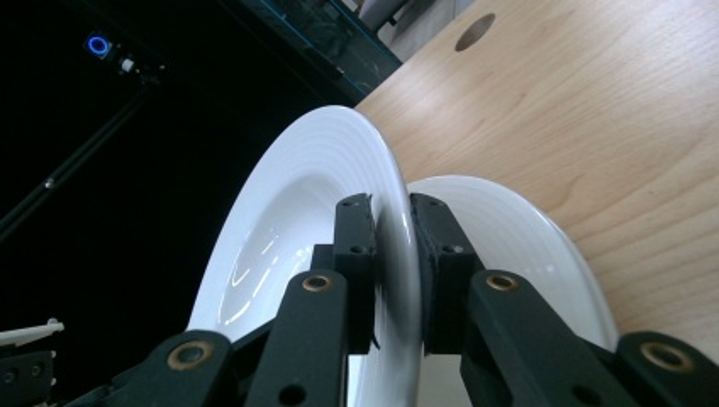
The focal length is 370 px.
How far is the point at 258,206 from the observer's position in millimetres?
226

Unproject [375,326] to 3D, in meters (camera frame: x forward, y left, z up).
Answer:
(0.089, -0.004, -0.030)

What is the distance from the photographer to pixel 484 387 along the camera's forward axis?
6.8 cm

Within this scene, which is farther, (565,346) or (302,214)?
(302,214)

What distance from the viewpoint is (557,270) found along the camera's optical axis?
4.39 inches

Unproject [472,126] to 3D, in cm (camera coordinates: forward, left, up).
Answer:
(28.3, -8.7, 5.9)

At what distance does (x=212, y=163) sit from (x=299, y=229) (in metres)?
1.410

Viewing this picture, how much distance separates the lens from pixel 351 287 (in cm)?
7.8

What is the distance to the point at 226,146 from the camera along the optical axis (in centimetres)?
152.3

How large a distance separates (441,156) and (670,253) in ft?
0.574

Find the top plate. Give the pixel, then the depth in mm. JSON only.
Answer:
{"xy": [287, 212], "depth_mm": 213}

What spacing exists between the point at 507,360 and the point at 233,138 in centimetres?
158.4

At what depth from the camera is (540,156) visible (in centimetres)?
21.0

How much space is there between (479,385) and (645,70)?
0.201m

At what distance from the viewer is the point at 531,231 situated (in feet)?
0.411

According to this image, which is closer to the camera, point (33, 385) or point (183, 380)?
point (183, 380)

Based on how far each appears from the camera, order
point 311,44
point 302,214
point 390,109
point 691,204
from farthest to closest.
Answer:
point 311,44
point 390,109
point 302,214
point 691,204

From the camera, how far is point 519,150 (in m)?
0.227
